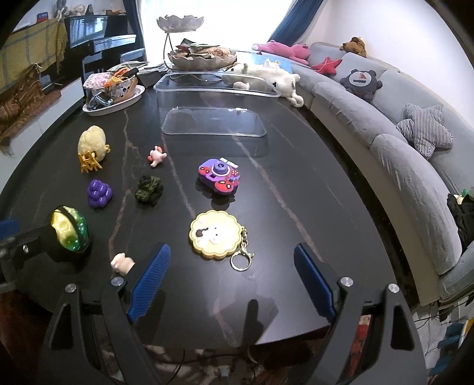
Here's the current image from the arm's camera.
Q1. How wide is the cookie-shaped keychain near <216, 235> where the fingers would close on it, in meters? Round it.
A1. About 0.07 m

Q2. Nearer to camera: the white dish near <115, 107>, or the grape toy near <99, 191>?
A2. The grape toy

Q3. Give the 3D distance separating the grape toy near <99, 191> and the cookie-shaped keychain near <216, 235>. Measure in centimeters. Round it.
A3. About 16 cm

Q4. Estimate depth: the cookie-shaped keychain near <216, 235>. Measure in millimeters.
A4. About 186 mm

